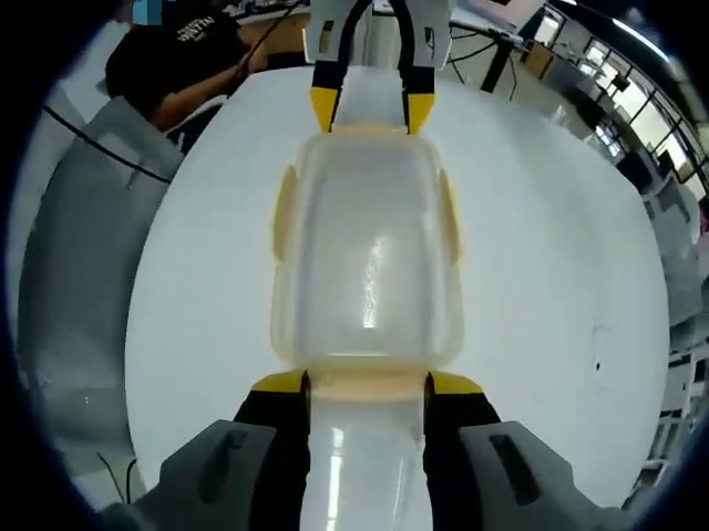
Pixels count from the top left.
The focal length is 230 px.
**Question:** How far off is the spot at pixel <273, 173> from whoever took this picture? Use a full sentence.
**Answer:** The depth of the spot at pixel <273, 173> is 22.5 centimeters.

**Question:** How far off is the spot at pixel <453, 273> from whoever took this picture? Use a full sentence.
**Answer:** The depth of the spot at pixel <453, 273> is 19.8 centimeters.

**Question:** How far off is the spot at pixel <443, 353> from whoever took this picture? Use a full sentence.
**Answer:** The depth of the spot at pixel <443, 353> is 17.3 centimeters.

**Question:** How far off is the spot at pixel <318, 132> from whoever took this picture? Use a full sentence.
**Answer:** The depth of the spot at pixel <318, 132> is 24.6 centimeters.

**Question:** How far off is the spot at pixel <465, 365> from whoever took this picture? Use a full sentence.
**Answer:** The depth of the spot at pixel <465, 365> is 17.5 centimeters.

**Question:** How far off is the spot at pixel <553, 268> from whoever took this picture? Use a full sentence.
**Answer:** The depth of the spot at pixel <553, 268> is 20.8 centimeters.

